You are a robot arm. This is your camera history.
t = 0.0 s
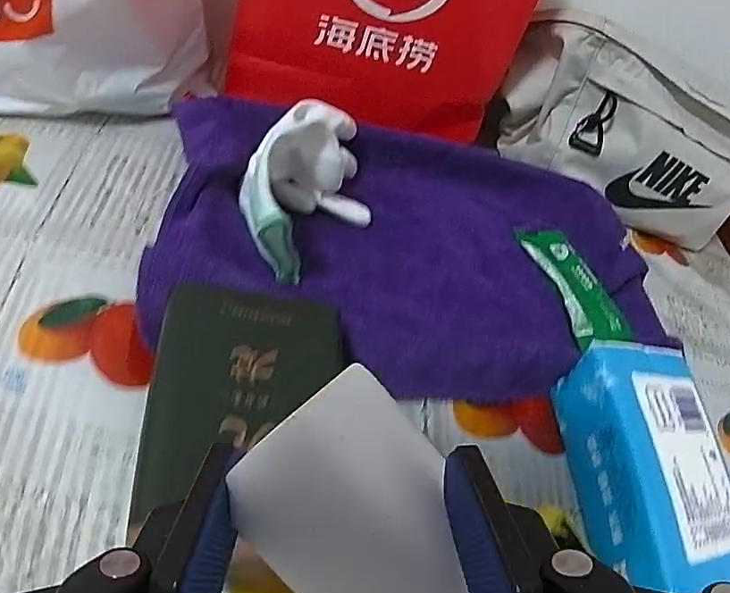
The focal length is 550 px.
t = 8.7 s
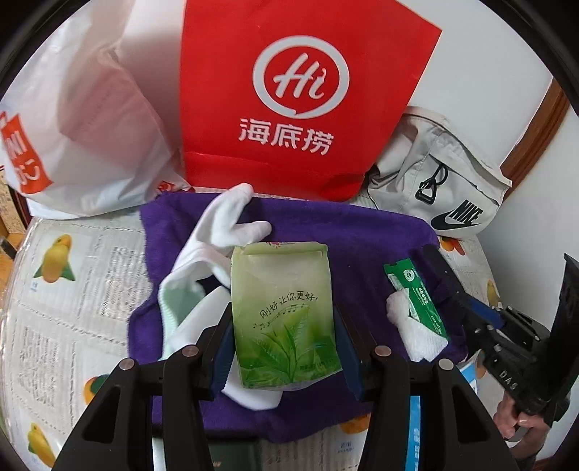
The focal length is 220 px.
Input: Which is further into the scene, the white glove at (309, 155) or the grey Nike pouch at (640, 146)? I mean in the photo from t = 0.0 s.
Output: The grey Nike pouch is the more distant one.
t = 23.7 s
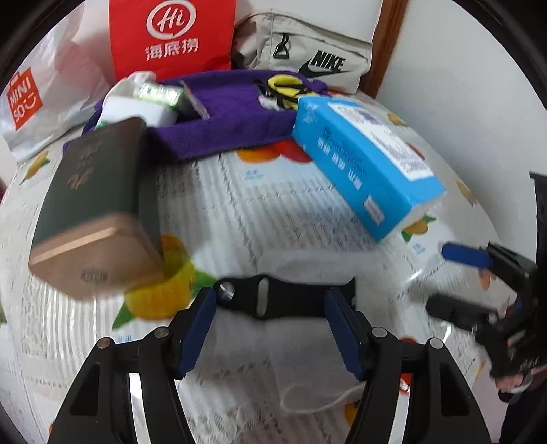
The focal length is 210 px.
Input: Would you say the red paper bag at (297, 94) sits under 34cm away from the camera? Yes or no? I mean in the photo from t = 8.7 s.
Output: Yes.
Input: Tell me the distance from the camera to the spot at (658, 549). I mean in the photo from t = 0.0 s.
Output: 22.2cm.
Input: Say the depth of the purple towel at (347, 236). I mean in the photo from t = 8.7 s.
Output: Somewhere near 26.7cm.
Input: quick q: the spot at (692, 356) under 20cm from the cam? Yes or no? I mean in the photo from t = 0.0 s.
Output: No.
